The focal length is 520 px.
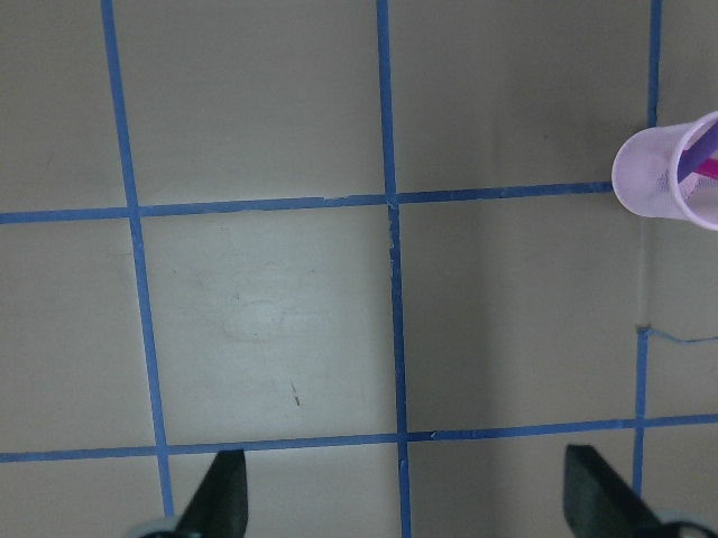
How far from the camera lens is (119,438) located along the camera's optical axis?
518mm

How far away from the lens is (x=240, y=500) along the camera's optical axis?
0.138 metres

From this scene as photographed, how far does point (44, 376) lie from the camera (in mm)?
506

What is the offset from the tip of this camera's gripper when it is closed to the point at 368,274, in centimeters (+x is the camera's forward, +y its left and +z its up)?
(33.6, 0.6, 5.5)

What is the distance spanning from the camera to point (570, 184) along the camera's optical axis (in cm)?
48.6

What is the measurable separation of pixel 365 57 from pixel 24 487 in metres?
0.540

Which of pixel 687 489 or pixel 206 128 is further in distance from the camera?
pixel 687 489

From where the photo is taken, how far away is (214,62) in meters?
0.461

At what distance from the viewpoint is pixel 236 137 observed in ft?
1.551

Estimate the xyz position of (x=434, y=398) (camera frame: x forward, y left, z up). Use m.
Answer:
(0.519, -0.072, -0.127)

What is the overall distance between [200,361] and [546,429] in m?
0.353

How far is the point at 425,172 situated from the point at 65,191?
33.2 centimetres

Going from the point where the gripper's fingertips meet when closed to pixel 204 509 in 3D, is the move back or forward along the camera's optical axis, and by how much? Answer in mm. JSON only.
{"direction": "back", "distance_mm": 47}

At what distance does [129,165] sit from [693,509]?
0.666 meters

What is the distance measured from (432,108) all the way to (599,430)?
363 millimetres

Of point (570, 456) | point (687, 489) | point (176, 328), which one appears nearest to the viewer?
point (570, 456)

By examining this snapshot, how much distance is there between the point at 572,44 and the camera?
466 millimetres

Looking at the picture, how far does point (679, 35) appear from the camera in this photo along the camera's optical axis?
0.466 meters

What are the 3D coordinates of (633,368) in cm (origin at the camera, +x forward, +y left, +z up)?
(51.8, -27.0, -9.7)

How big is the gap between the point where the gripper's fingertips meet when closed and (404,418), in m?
0.374

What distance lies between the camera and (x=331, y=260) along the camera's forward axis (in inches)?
19.42

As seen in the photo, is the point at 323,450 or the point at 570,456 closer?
the point at 570,456

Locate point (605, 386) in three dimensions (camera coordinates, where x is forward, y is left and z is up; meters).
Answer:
(0.521, -0.243, -0.115)

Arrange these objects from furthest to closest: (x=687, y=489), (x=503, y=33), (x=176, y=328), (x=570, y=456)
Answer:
(x=687, y=489) > (x=176, y=328) > (x=503, y=33) > (x=570, y=456)

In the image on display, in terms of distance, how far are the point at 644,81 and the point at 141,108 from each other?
455mm

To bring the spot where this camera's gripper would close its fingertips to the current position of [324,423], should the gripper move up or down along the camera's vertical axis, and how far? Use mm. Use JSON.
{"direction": "down", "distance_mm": 95}

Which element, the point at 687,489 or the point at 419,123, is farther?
the point at 687,489
